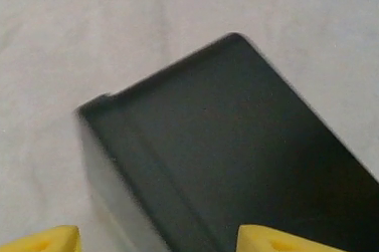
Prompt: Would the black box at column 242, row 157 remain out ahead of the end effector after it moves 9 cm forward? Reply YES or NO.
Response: NO

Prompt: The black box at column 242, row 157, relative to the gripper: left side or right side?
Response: right

